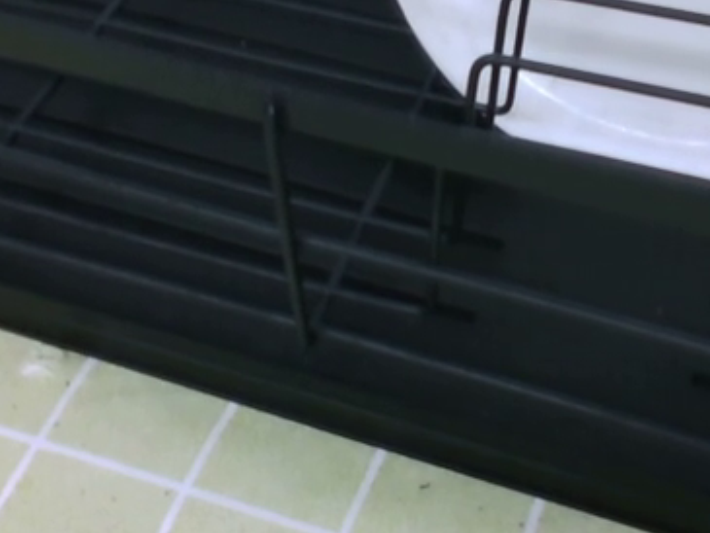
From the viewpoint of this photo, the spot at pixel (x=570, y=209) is 0.400 m away.
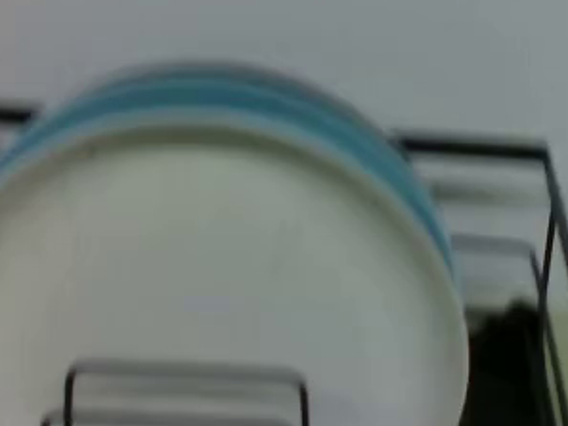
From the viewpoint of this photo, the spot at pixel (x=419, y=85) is 0.590 m away.
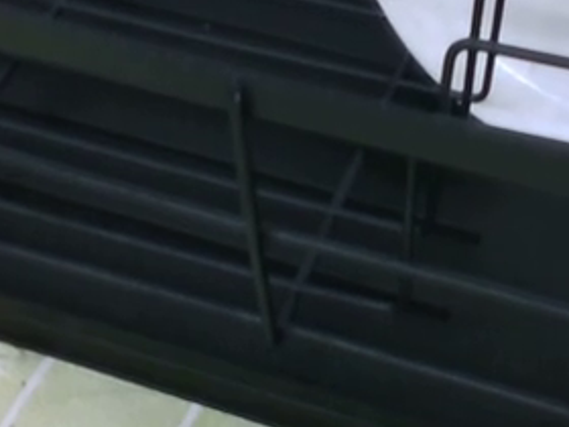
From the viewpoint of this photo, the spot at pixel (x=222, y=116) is 0.429 m away.
